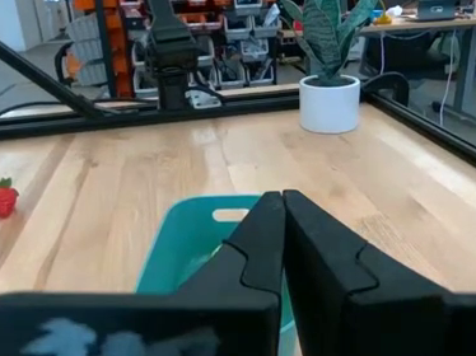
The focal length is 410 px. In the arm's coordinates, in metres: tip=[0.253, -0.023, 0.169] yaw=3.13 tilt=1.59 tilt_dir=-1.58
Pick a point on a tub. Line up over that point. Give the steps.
Tub: pixel (200, 243)
Going straight down, the gripper lands: below the image
Error right in the image ≈ -0.058 m
Error up in the image ≈ 0.215 m
Image right, in the arm's axes = (cos(yaw), sin(yaw)) = (cos(3.13), sin(3.13)) = (-1.000, 0.012)
Image up, in the arm's axes = (-sin(yaw), cos(yaw)) = (-0.012, -1.000)
Move = error right · image right + error up · image up = -0.058 · (-1.000, 0.012) + 0.215 · (-0.012, -1.000) = (0.055, -0.216) m
Target = tip + move = (0.253, -0.023) + (0.055, -0.216) = (0.308, -0.239) m
Distance to move = √(0.055² + (-0.216)²) = 0.223 m
Lined up before the move (within 0.02 m)? 0.223 ≥ 0.02, so no
